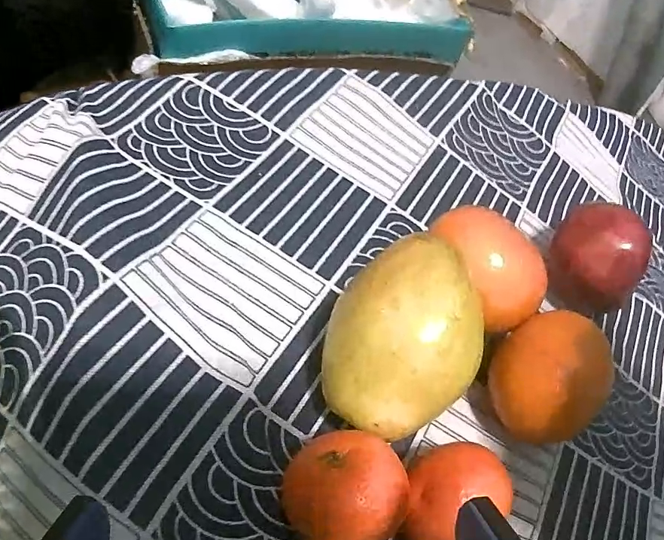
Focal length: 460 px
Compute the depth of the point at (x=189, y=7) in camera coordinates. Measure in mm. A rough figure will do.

448

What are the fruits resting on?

The fruits are resting on a patterned cloth covering the table.

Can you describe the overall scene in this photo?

Several pieces of fruit are grouped on the right side of a table covered with a dark and white patterned cloth. They include a large yellow-green fruit, several orange fruits and a dark red one. Behind the table is a teal box with whitish items inside, and the dark tips of a gripper show at the bottom edge.

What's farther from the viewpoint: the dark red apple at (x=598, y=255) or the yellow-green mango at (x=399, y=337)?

dark red apple

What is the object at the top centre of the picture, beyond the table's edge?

A teal box

